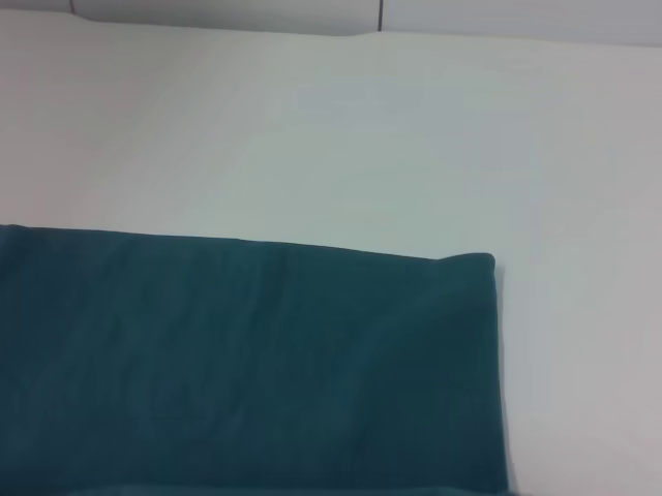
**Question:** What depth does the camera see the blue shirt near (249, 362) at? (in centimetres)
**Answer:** I'd say 37.1 cm.

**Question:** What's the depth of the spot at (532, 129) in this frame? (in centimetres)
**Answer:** 59.4 cm, roughly.

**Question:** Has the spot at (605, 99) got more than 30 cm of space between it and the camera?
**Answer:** yes

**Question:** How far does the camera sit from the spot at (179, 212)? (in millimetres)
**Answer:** About 487 mm from the camera.

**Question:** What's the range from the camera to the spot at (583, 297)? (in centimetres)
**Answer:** Estimated at 41.9 cm.

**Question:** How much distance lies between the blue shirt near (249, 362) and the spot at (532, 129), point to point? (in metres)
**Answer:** Somewhere around 0.371 m.

